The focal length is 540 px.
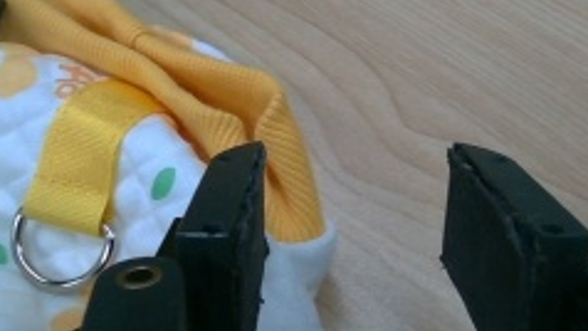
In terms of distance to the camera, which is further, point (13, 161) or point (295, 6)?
point (295, 6)

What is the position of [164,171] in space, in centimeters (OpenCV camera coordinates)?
(-2.7, 0.1, 11.3)

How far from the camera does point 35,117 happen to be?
0.406ft

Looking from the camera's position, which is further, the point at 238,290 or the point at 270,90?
the point at 270,90

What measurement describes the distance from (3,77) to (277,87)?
6.5 centimetres

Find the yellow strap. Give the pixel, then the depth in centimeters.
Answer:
(85,154), 11.9 centimeters

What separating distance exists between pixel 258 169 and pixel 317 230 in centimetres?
3.3

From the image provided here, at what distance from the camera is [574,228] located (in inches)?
2.74

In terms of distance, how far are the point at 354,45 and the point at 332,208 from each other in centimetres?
6.4

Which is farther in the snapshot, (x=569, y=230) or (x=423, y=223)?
(x=423, y=223)

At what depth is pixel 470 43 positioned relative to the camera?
0.184 meters

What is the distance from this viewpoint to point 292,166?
0.384 feet

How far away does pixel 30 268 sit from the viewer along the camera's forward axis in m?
0.119

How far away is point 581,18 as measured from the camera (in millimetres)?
184

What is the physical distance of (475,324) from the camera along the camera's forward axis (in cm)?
8.5

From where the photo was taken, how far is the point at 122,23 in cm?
14.1

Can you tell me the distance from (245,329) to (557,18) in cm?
16.7

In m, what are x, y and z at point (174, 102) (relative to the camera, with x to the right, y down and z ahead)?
(-0.027, -0.014, 0.123)
